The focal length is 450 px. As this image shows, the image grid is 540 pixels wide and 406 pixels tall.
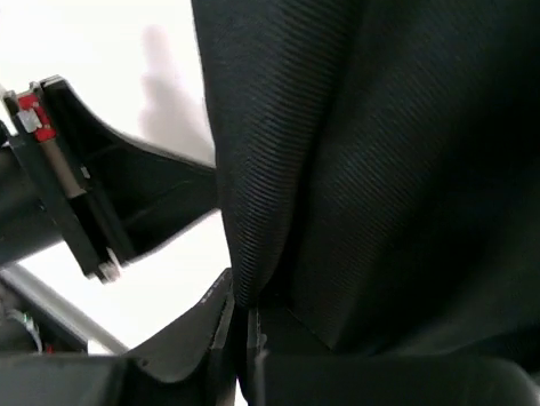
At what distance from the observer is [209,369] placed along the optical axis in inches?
2.84

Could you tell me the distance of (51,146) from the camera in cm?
21.3

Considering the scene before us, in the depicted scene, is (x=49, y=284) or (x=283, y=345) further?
(x=49, y=284)

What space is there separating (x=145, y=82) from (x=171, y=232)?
0.118 metres

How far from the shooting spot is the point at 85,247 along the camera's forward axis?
0.748ft

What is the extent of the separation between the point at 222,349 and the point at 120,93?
0.954 feet

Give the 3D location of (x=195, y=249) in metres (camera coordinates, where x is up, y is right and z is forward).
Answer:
(-0.037, -0.058, 0.350)

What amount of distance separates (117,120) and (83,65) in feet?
0.158

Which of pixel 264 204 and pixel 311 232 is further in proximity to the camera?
pixel 311 232

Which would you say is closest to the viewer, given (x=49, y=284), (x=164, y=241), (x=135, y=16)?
(x=164, y=241)

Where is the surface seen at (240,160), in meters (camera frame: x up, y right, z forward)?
(0.010, -0.007, 0.106)

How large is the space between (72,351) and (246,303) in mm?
500

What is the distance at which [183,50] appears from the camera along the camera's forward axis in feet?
0.950

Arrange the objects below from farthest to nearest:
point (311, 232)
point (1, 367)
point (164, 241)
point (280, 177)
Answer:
point (164, 241)
point (311, 232)
point (280, 177)
point (1, 367)

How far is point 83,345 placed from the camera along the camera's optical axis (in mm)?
513

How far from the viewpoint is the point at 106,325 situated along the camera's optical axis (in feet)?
1.555

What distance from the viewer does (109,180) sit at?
0.239 meters

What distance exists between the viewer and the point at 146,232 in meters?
0.255

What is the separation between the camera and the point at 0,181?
21.4cm

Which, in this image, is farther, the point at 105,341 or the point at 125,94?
the point at 105,341

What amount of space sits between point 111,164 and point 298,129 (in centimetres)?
16.3

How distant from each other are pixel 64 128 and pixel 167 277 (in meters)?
0.192

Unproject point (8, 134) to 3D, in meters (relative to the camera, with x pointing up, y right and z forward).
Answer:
(0.031, -0.118, 0.202)
